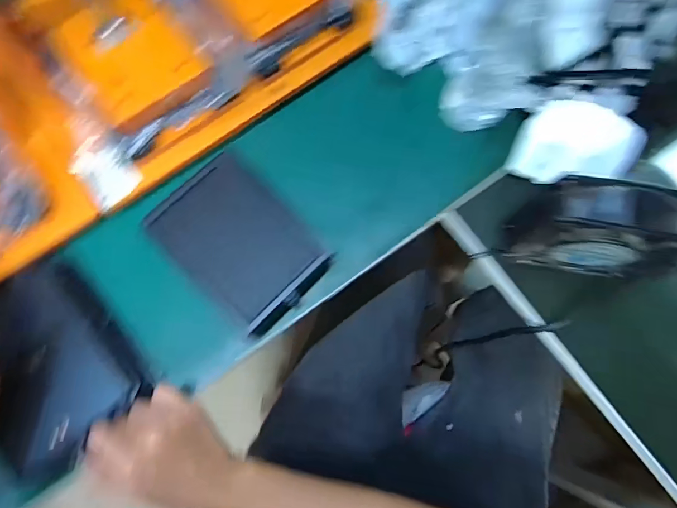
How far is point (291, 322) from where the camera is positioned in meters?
0.41

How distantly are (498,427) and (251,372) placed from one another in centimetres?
38.0

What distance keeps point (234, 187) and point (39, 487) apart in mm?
317

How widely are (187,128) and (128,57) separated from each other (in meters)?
0.08

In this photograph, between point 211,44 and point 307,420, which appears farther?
point 307,420

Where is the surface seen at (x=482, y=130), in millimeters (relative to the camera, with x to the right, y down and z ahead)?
(163, -140, 466)

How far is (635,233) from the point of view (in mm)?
315

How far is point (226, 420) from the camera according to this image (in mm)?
650

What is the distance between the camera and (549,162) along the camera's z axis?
0.42 meters

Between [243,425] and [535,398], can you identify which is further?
[243,425]

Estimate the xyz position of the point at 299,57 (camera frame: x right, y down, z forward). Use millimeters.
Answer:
(-42, -215, 448)

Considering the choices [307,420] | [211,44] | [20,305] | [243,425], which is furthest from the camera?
[243,425]

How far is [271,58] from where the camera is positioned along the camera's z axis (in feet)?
1.42

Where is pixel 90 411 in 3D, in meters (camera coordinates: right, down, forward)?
(-0.220, 0.139, 0.363)

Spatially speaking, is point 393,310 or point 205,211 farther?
point 393,310

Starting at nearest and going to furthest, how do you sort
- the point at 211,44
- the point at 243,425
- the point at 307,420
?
the point at 211,44, the point at 307,420, the point at 243,425

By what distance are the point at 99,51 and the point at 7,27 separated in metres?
0.08

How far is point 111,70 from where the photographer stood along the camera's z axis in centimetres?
39.4

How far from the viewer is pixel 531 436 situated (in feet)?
1.55

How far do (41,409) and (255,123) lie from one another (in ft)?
1.11

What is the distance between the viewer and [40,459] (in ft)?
1.14

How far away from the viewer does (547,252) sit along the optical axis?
0.36m

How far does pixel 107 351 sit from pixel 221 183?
0.20 m
